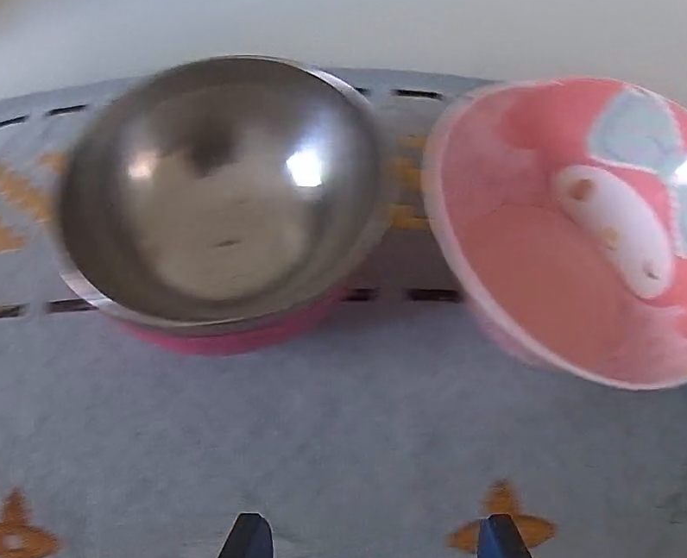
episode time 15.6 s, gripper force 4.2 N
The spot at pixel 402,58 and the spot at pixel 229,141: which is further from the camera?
the spot at pixel 402,58
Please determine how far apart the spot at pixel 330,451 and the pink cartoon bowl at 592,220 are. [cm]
approximately 16.2cm
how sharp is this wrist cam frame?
a bit soft and blurry
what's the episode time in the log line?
15.6 s
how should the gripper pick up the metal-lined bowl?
pinch it by the rim
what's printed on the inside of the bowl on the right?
a cartoon character face
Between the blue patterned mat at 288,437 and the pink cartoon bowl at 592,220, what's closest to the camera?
the blue patterned mat
